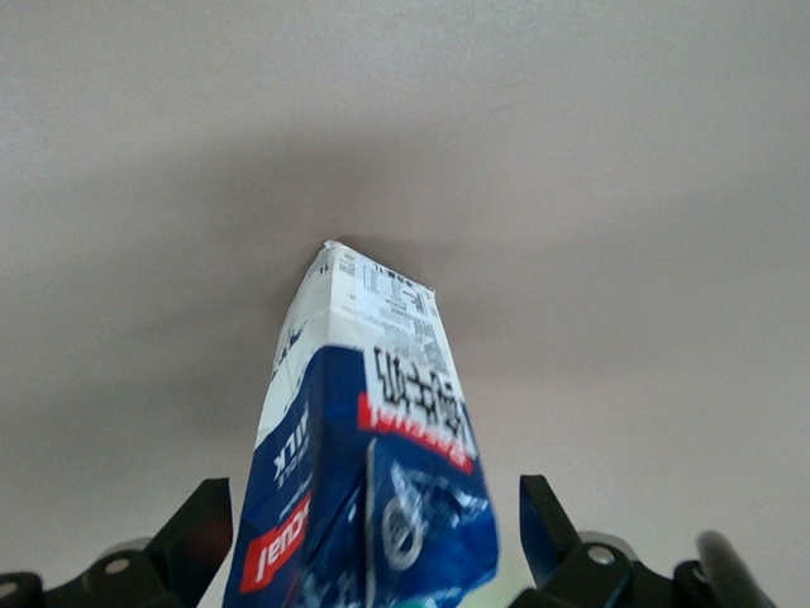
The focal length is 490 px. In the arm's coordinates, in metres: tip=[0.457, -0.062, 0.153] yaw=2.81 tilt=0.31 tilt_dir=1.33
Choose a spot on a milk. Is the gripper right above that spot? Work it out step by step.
Milk: at (366, 430)
Spot straight below the gripper: (380, 294)
Offset right in the picture ≈ -0.002 m
Offset up in the picture ≈ 0.032 m (as if seen from straight overhead; perspective puts the point's pixel below the landing spot)
Picture right, in the arm's axes = (cos(yaw), sin(yaw)) = (cos(2.81), sin(2.81)) = (-0.946, 0.326)
Picture up, in the arm's axes = (-sin(yaw), cos(yaw)) = (-0.326, -0.946)
Move = offset right × picture right + offset up × picture up = -0.002 × (-0.946, 0.326) + 0.032 × (-0.326, -0.946) = (-0.009, -0.031) m
Goal = tip + move = (0.457, -0.062) + (-0.009, -0.031) = (0.448, -0.093) m
Length of the move = √((-0.009)² + (-0.031)²) = 0.032 m
Lined up (within 0.02 m)? 0.032 ≥ 0.02, so no
